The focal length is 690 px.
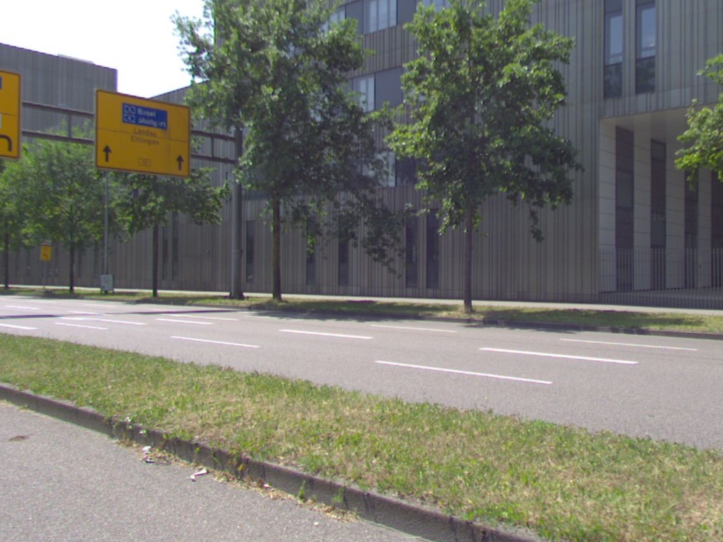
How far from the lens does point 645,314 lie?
21.5m

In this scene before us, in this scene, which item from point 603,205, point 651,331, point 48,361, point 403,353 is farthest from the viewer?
point 603,205

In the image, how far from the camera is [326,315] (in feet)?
82.5

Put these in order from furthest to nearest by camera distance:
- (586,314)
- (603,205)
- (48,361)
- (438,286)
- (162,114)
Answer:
(438,286), (162,114), (603,205), (586,314), (48,361)

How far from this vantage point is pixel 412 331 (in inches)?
709

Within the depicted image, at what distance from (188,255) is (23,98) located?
66.3ft

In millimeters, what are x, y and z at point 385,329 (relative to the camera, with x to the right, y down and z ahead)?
(669, 1520, 18547)

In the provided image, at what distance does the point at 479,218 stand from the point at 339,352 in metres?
14.0

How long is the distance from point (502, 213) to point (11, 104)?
19.0m

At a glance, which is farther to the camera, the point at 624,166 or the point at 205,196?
the point at 205,196

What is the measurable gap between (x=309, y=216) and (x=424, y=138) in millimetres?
9894

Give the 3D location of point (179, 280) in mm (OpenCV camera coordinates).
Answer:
(-12099, 582, 47922)

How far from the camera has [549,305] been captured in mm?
27737

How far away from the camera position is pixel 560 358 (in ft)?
37.3

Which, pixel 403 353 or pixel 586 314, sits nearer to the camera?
pixel 403 353

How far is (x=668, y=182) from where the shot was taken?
103 feet

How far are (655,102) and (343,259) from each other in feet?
59.0

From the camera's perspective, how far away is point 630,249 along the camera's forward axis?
92.7 feet

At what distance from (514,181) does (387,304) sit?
11.0 metres

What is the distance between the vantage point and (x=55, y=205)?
42.0 meters

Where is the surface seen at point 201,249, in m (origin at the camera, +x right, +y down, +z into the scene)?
(-10.22, -1.40, 46.08)

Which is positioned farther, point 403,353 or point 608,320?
point 608,320

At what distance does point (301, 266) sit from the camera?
39.0 metres
